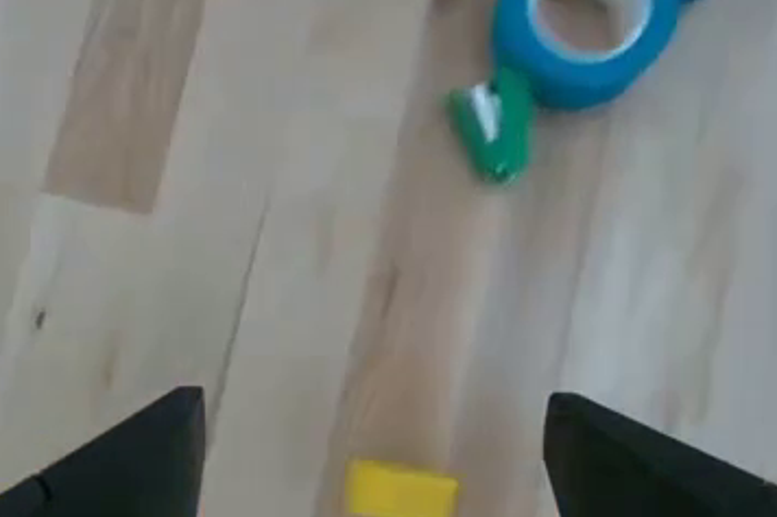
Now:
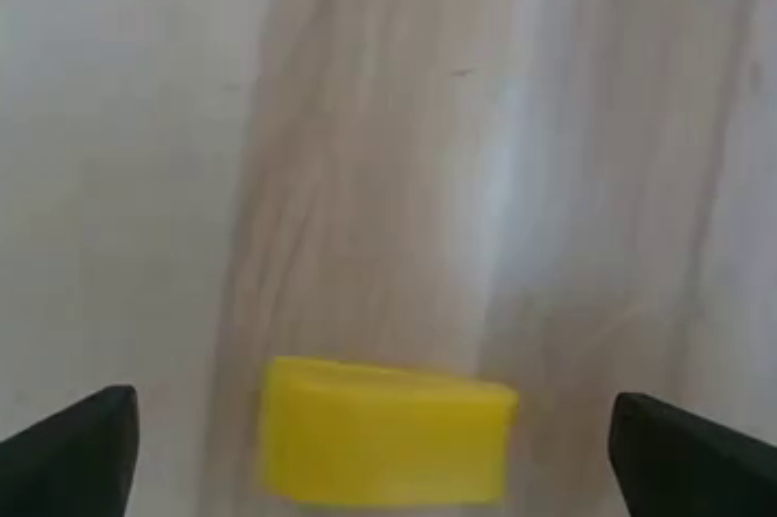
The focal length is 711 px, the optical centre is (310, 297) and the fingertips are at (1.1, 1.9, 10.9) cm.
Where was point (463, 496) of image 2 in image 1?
out of view
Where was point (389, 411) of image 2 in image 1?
[403, 483]
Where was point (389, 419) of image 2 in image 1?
[402, 487]
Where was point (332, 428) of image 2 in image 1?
[379, 488]
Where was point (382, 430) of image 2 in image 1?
[399, 490]
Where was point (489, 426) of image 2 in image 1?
[446, 495]
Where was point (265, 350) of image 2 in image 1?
[349, 455]
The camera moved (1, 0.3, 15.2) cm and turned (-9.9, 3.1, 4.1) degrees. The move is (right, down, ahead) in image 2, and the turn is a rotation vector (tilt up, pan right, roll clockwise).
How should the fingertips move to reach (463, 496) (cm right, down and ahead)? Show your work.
Match in image 1: out of view, so can't triangulate
Depth ~ 10.5 cm
Right of the camera = (x - centre x) * depth / focal length = (463 - 310) * 10.5 / 711 = 2.3 cm
Down from the camera = (y - centre y) * depth / focal length = (496 - 297) * 10.5 / 711 = 2.9 cm
From the fingertips = (right, down, depth) - fingertips = (2.3, 2.9, 10.5) - (1.1, 1.9, 10.9) = (1.2, 1.0, -0.4) cm
Between the fingers? yes
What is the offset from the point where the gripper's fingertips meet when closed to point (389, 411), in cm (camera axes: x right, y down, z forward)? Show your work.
Match in image 1: (403, 483)
Lens distortion: small
Corrected for the turn = (403, 483) rotated by (9.9, -3.1, -4.1) degrees = (370, 350)
Disparity in y = 350 - 411 = -61 px
Pixels from centre = 350 - 297 = 53 px
Depth = (focal length * move down - pixels from centre * move ahead) / disparity = (711 * 0.3 - 53 * 15.2) / (-61) = (213.3 - 805.6) / (-61) = -592.3 / (-61) = 9.7 cm
Right of the camera = (x - centre x) * depth / focal length = (389 - 310) * 9.7 / 711 = 1.1 cm
Down from the camera = (y - centre y) * depth / focal length = (411 - 297) * 9.7 / 711 = 1.6 cm
From the fingertips = (right, down, depth) - fingertips = (1.1, 1.6, 9.7) - (1.1, 1.9, 10.9) = (0.0, -0.3, -1.2) cm
Between the fingers? yes
